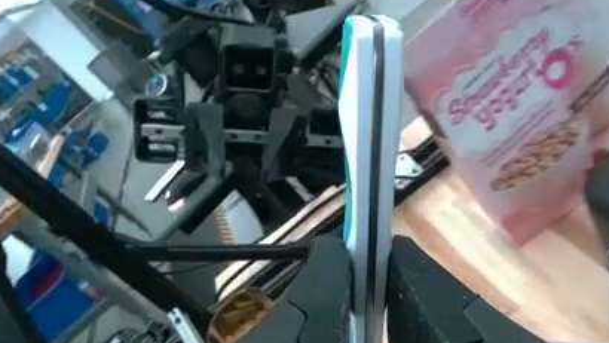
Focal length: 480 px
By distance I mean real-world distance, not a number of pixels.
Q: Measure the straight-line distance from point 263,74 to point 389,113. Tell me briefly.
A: That's roughly 33.3cm.
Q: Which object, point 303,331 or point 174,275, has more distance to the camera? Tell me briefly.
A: Point 174,275 is the more distant one.
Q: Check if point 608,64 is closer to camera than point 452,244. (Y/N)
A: Y.
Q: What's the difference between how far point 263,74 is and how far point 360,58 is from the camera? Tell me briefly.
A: by 32.4cm
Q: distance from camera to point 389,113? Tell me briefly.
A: Its depth is about 9.1cm.
